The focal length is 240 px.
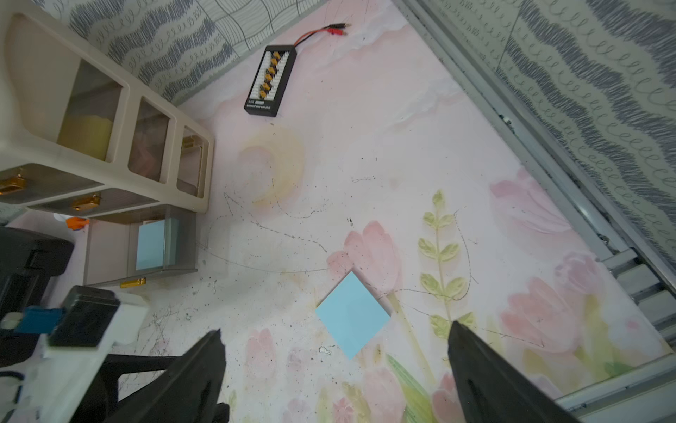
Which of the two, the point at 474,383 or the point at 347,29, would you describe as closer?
the point at 474,383

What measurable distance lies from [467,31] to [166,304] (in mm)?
717

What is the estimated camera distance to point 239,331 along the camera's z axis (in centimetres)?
37.6

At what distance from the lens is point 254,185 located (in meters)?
0.438

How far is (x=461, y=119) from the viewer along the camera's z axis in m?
0.362

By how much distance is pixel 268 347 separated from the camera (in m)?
0.357

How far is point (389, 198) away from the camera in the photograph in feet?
1.190

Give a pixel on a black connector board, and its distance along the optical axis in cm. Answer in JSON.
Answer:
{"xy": [270, 80], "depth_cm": 47.1}

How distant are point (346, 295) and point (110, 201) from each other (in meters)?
0.373

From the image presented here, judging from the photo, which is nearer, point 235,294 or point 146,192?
point 146,192

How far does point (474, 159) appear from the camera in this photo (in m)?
0.342

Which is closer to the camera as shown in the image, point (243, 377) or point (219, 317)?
point (243, 377)

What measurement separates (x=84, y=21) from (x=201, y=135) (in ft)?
0.822

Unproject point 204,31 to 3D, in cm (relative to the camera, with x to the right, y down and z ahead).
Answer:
(-27.1, -33.9, 49.1)

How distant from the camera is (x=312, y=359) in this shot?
0.336 meters

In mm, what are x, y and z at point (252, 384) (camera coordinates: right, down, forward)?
(-121, 244, 350)

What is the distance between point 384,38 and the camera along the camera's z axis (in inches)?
17.32

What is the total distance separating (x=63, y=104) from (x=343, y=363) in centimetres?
44.5
